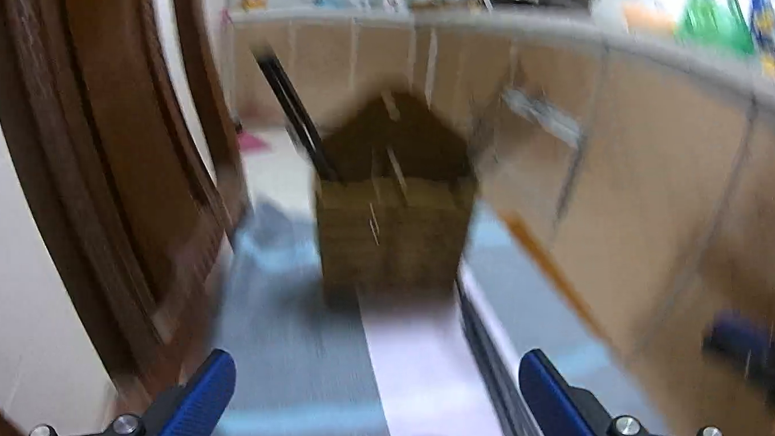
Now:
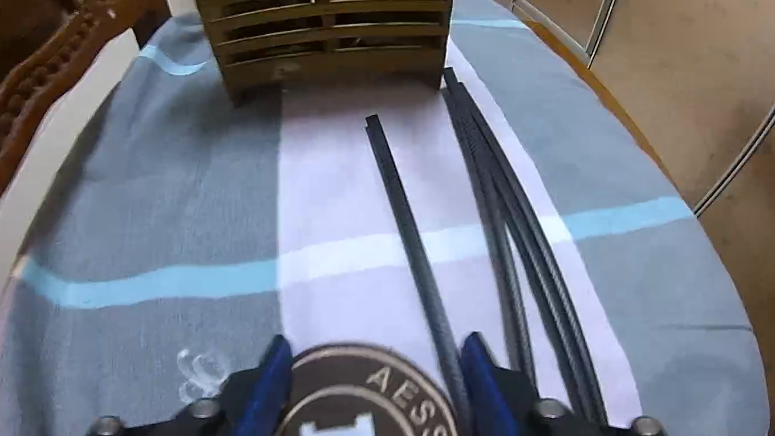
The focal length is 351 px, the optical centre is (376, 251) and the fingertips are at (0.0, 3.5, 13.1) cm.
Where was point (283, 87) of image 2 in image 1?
[356, 289]
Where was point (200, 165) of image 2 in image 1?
[316, 345]
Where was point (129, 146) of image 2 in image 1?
[252, 324]
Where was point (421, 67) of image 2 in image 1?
[442, 277]
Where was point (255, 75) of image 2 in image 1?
[342, 285]
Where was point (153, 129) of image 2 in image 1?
[264, 311]
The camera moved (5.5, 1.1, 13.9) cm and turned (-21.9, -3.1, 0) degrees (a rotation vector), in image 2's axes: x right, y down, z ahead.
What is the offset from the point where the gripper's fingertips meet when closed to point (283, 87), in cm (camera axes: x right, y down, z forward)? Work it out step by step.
In image 1: (356, 289)
Lens distortion: too large to triangulate
Estimated depth ≈ 20.5 cm
Right of the camera ≈ -6.0 cm
Down from the camera ≈ -10.7 cm
From the fingertips = (right, down, depth) - fingertips = (-6.0, -10.7, 20.5) - (0.0, 3.5, 13.1) = (-6.0, -14.2, 7.4) cm
Between the fingers? no
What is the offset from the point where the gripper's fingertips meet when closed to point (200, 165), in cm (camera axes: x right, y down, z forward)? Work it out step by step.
In image 1: (316, 345)
Lens distortion: too large to triangulate
Estimated depth ≈ 17.3 cm
Right of the camera ≈ -9.7 cm
Down from the camera ≈ -4.8 cm
From the fingertips = (right, down, depth) - fingertips = (-9.7, -4.8, 17.3) - (0.0, 3.5, 13.1) = (-9.7, -8.3, 4.2) cm
Between the fingers? no
